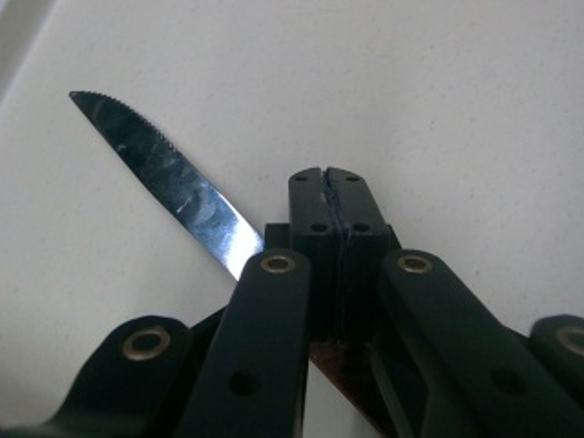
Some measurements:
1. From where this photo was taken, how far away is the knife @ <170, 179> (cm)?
12.0cm
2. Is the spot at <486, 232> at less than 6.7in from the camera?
Yep
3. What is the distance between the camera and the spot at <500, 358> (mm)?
54mm
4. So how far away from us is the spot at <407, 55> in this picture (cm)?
11.7cm
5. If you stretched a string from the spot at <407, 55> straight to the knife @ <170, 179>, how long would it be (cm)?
8.0cm
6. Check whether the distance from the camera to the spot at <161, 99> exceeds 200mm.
Nope
